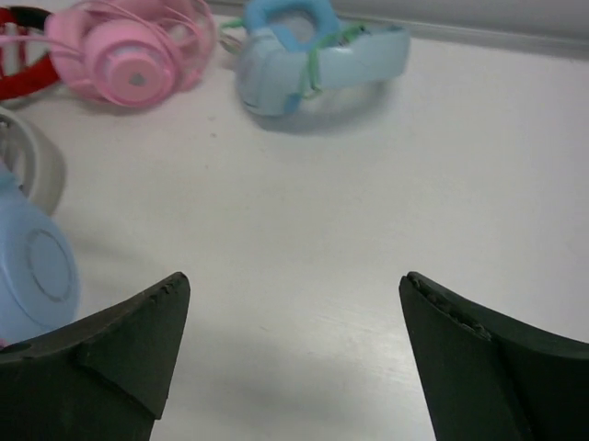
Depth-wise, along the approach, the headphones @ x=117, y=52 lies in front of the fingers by 13.2 inches.
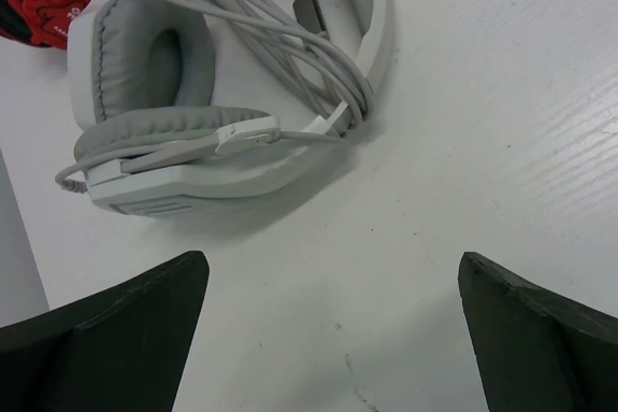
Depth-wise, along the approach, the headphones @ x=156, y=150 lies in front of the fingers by 2.7 inches.
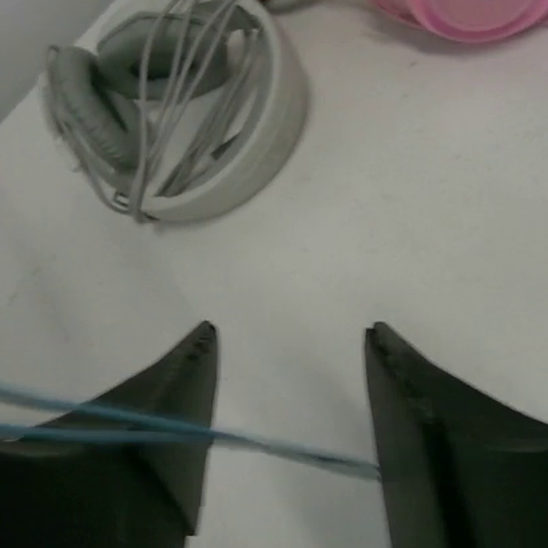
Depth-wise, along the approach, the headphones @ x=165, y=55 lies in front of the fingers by 12.6 inches.
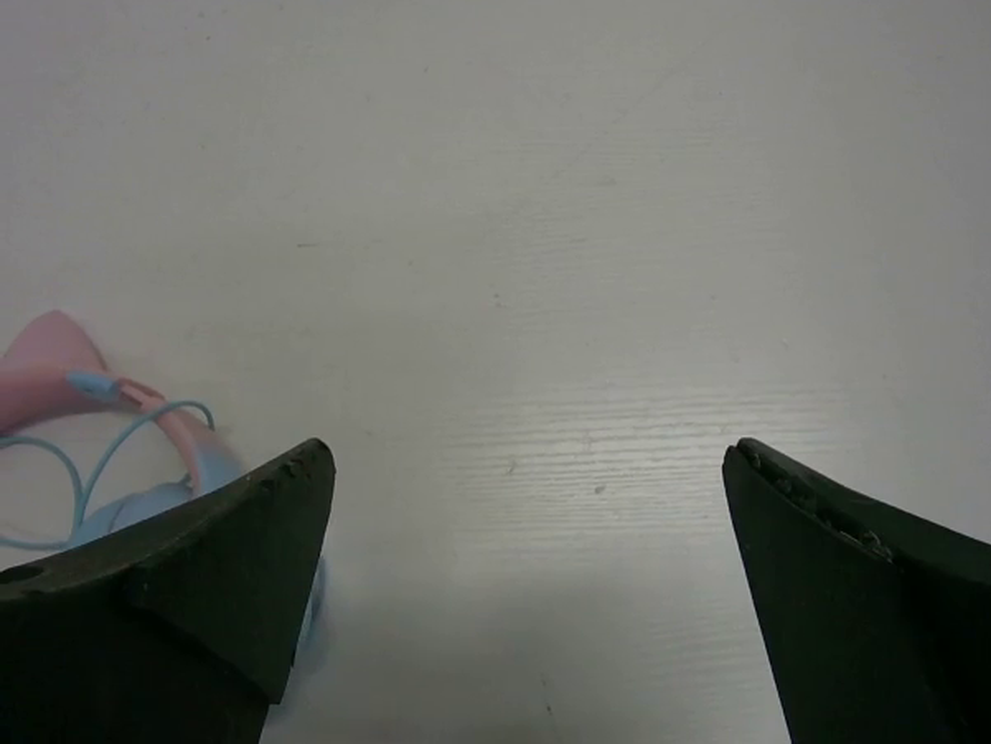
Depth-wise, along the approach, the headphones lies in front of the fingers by 4.1 inches.
